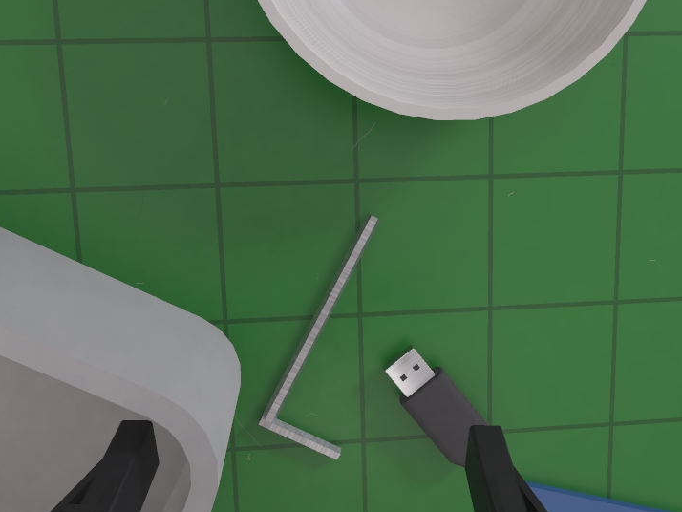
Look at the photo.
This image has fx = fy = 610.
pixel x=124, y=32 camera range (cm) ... 18.2
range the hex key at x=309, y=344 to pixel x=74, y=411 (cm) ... 7.7
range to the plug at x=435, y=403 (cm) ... 19.8
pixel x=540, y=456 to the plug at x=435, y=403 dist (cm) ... 4.7
